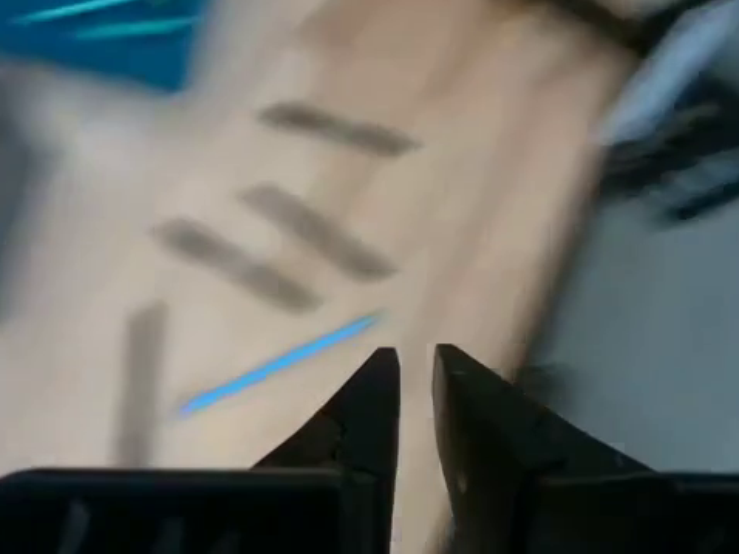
Could you tell me how far to the left or right the blue pencil near 357,327 is from the fingers, in cm?
Answer:
Left by 1.1 cm.
Ignoring left-right and up-down, how far ahead of the fingers along the gripper's pointing direction is the blue pencil near 357,327, in cm?
Answer:
29.5 cm.
